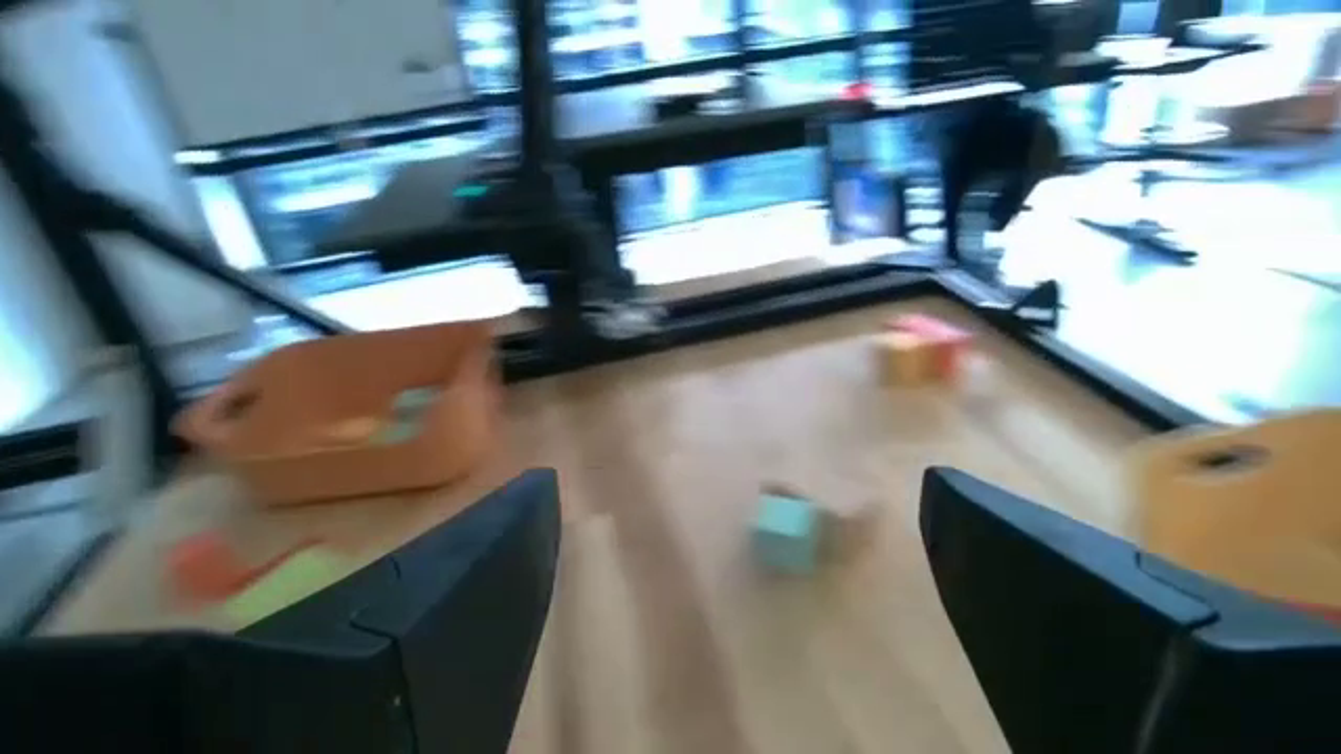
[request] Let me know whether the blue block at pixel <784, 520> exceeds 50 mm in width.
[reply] No.
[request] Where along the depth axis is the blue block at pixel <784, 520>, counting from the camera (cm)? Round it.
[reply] Around 38 cm.
